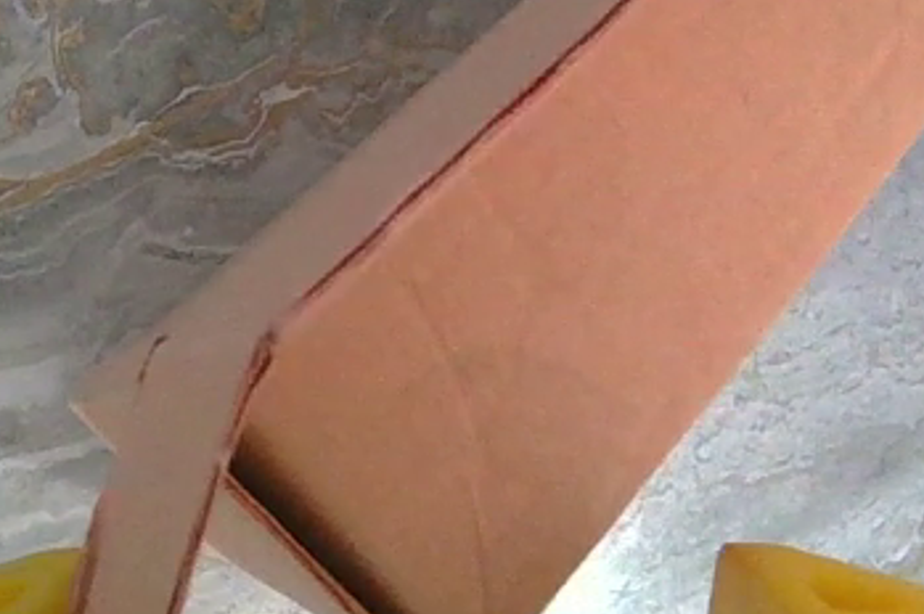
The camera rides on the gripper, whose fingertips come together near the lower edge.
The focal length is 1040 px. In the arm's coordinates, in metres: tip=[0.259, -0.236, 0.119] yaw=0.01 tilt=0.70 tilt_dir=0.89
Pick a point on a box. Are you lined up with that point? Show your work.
Box: at (424, 387)
Spot straight below the gripper: (389, 593)
Error right in the image ≈ 0.003 m
Error up in the image ≈ 0.019 m
Image right, in the arm's axes = (cos(yaw), sin(yaw)) = (cos(0.01), sin(0.01)) = (1.000, 0.010)
Image up, in the arm's axes = (-sin(yaw), cos(yaw)) = (-0.010, 1.000)
Move = error right * image right + error up * image up = 0.003 * (1.000, 0.010) + 0.019 * (-0.010, 1.000) = (0.003, 0.019) m
Goal = tip + move = (0.259, -0.236) + (0.003, 0.019) = (0.262, -0.217) m
Distance to move = sqrt(0.003^2 + 0.019^2) = 0.019 m
Lined up (within 0.02 m)? 0.019 < 0.02, so yes
